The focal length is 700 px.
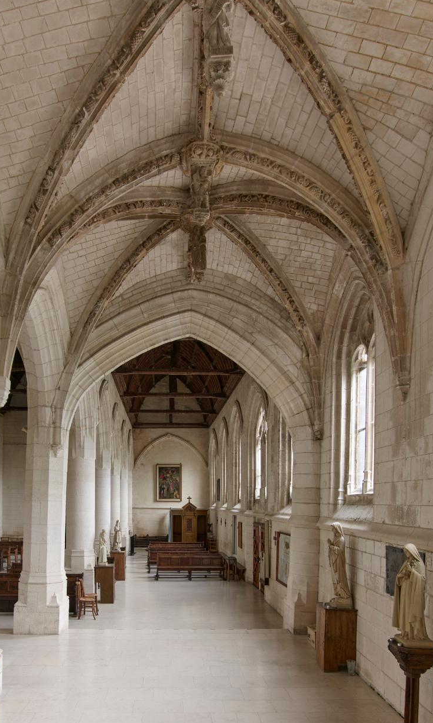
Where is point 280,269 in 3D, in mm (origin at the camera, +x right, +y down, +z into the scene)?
(1143, -1634, 12686)

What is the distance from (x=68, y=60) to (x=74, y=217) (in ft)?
7.07

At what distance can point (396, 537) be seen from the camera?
27.2 ft

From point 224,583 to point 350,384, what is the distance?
1069cm

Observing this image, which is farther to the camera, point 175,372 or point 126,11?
point 175,372

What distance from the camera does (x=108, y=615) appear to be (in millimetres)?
14779

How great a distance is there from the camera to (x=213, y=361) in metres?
26.4

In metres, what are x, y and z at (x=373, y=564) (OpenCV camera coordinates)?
(2.04, 2.65, 9.29)

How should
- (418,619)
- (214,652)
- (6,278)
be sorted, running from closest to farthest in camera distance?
(418,619), (6,278), (214,652)

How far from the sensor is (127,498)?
32.0 m

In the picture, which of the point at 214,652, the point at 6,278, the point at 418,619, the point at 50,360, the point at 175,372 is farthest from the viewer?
the point at 175,372

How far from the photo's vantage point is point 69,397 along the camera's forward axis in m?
13.6

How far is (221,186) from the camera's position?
10951 mm

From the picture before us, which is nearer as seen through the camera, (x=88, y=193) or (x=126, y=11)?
(x=126, y=11)

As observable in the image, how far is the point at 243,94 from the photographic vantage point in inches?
344

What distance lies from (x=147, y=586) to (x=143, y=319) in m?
9.33

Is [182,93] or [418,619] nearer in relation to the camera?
[418,619]

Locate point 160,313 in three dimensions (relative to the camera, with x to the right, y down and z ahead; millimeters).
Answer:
(-1149, -985, 14330)

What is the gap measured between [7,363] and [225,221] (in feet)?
16.7

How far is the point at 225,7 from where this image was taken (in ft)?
20.3

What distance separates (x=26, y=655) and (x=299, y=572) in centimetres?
509

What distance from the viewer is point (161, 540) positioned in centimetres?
3535

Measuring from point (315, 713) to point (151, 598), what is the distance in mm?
10066
